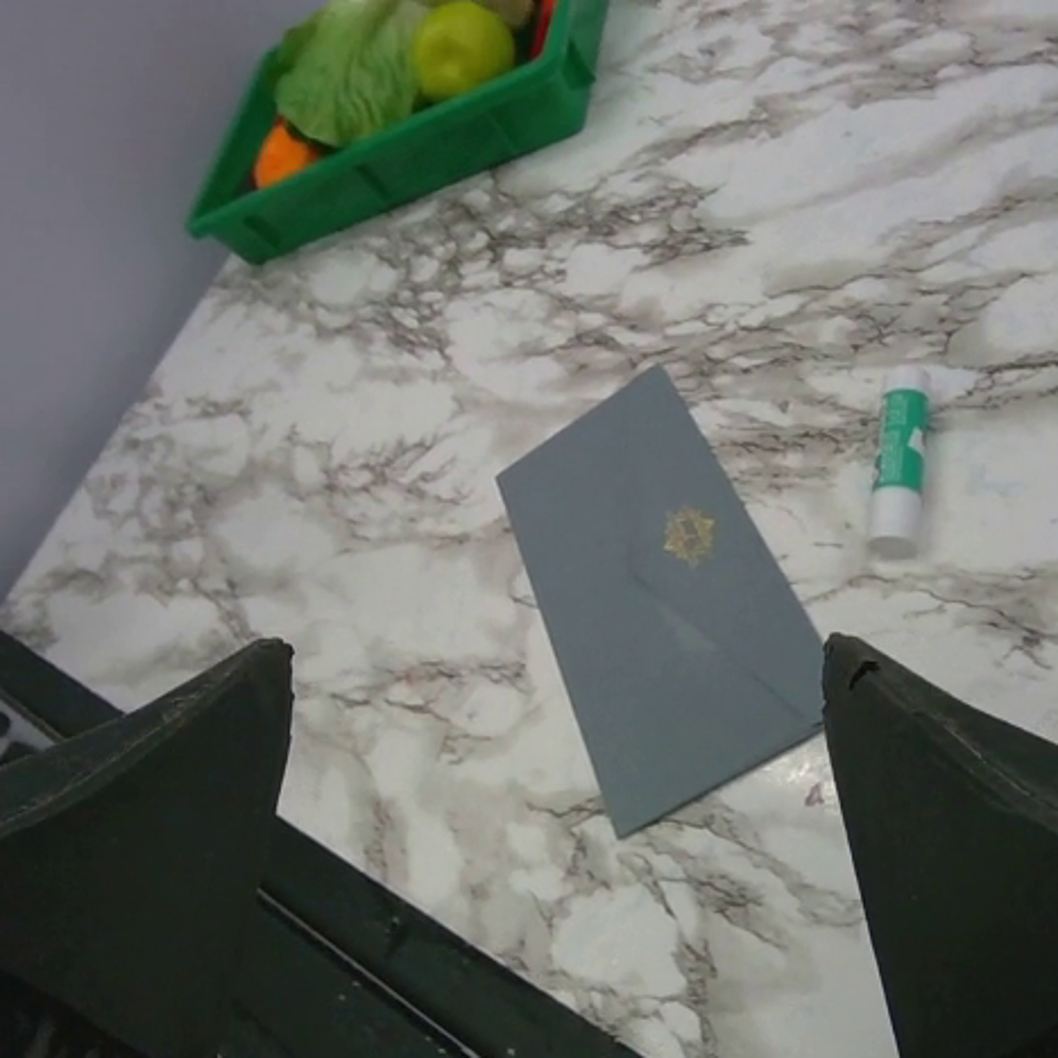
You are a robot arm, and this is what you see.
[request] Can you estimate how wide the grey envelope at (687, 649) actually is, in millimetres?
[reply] Approx. 108 mm
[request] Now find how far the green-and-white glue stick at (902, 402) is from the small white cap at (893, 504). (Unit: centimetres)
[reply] Approx. 4.6 cm
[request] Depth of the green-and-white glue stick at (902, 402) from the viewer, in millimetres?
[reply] Approx. 369 mm
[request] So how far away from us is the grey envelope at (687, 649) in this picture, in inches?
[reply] Approx. 15.1 in
